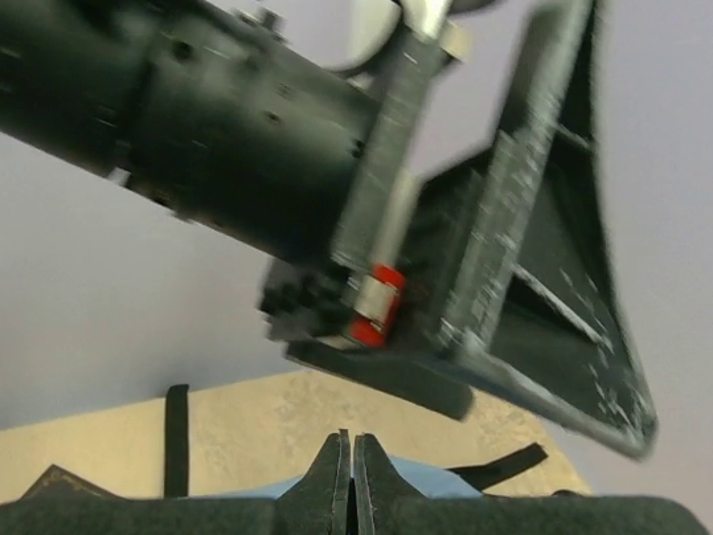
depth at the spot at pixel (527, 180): 13 centimetres
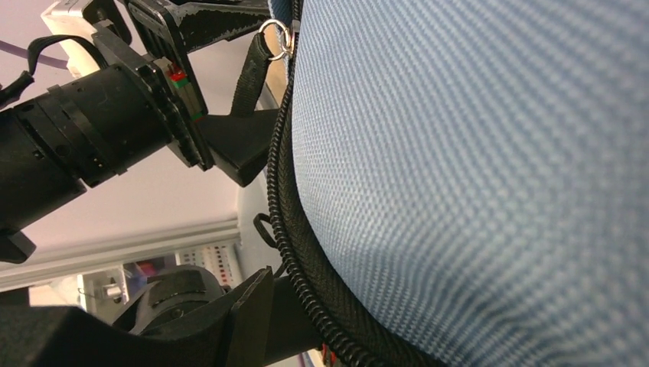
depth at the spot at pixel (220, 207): 58 centimetres
